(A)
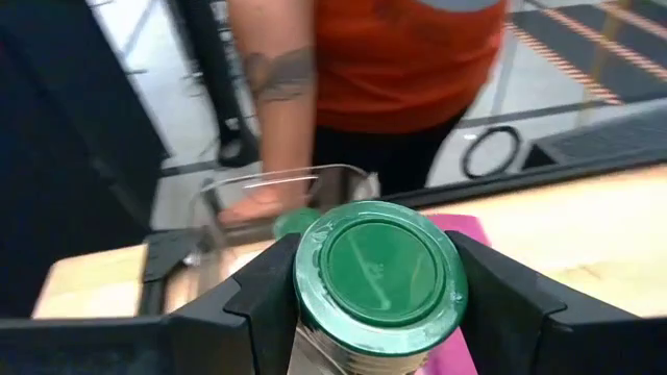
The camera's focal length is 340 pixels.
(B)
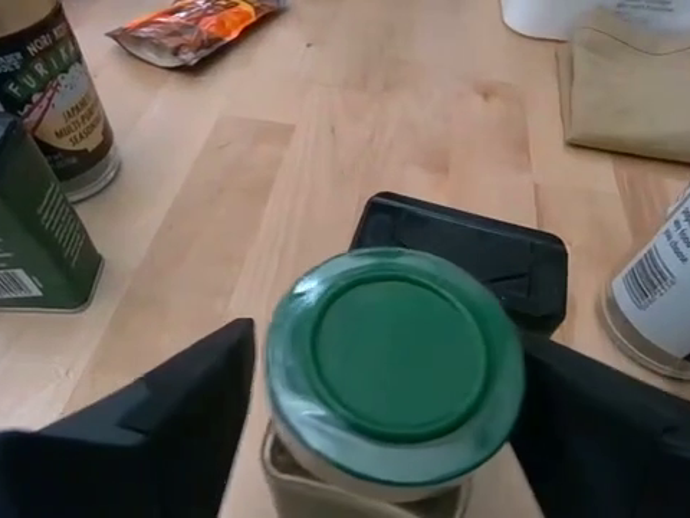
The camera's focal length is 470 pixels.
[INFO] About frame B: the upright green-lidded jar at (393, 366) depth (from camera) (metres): 0.077
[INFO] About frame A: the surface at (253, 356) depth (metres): 0.061
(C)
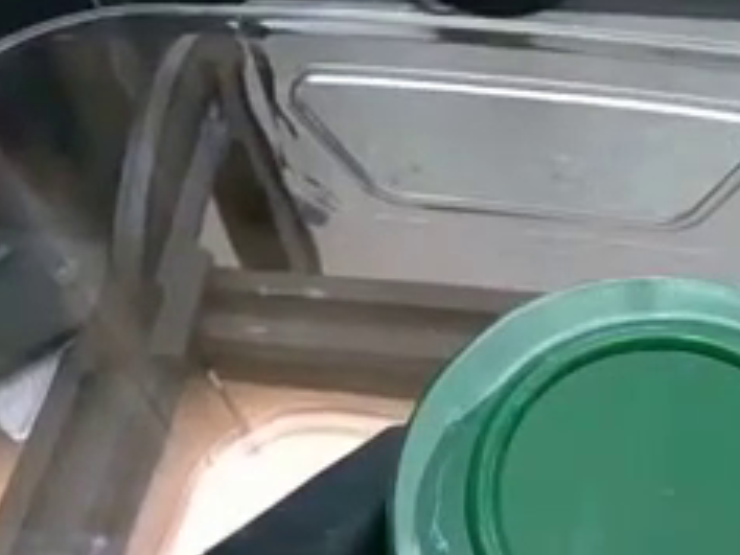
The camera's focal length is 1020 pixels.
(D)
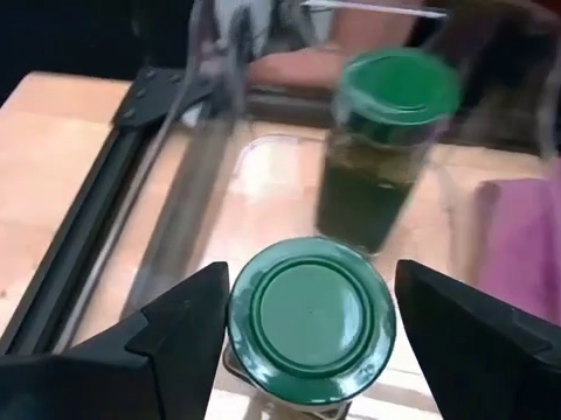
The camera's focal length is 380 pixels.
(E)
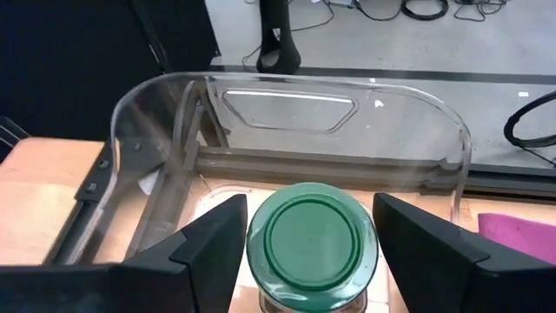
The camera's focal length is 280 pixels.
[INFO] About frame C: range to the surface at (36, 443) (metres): 0.229
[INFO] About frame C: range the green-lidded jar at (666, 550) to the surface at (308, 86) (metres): 0.111
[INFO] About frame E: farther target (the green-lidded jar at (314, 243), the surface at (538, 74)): surface at (538, 74)
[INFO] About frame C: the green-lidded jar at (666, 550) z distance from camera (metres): 0.074
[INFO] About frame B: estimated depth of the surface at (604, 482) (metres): 0.068
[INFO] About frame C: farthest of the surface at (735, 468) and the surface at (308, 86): surface at (308, 86)
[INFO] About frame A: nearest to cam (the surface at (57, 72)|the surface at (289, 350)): surface at (289, 350)
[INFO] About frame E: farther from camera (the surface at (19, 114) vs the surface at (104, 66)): surface at (104, 66)
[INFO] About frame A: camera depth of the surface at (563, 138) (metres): 0.785
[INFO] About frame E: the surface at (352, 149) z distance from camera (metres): 0.188
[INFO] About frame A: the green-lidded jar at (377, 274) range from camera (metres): 0.085
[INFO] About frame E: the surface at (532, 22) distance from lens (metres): 1.731
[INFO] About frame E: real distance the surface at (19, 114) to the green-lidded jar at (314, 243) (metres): 0.909
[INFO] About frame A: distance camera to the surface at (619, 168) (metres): 0.468
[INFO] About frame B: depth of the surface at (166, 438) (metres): 0.060
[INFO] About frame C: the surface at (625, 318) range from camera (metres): 0.086
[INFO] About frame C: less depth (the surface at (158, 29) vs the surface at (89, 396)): surface at (158, 29)
